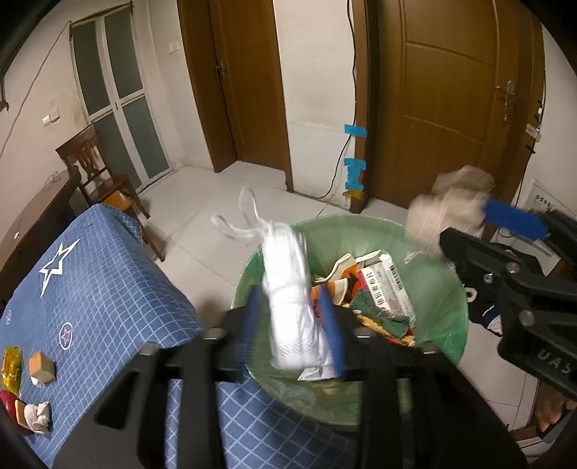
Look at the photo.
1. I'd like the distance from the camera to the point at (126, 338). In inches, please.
6.0
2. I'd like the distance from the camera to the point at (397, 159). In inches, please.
44.0
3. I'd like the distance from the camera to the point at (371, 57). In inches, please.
27.8
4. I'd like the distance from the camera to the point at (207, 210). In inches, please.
59.8
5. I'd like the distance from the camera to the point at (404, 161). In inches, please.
42.9
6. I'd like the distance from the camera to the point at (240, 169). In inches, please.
74.4
